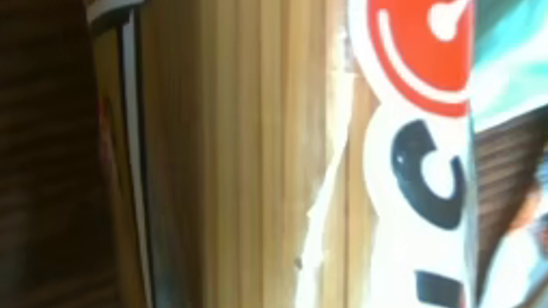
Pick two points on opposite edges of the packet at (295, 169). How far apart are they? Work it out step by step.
Physical size: about 3.5 cm
Edges: (115, 172), (471, 168)
Apparent size = sqrt((471 - 115)^2 + (172 - 168)^2) = 356 px
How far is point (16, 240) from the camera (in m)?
0.14
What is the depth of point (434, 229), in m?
0.07
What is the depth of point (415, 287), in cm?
6.4
